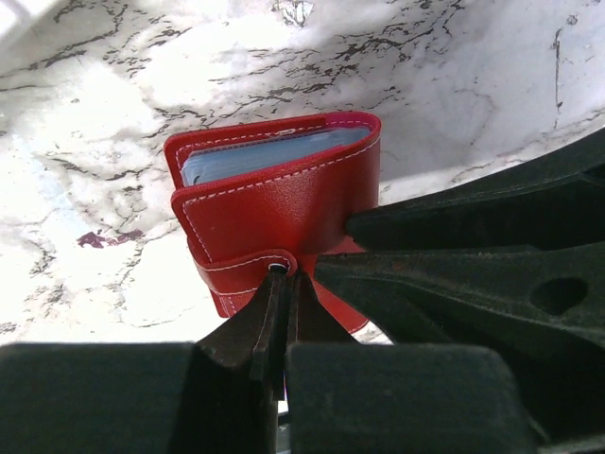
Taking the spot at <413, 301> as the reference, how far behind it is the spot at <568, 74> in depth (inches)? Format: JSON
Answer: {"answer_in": 1.4}
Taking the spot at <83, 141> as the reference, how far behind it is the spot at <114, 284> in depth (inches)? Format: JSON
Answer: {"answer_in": 1.8}
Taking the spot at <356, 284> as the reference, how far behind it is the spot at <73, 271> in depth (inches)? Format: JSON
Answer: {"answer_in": 1.7}
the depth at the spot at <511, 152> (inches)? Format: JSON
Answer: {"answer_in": 6.0}
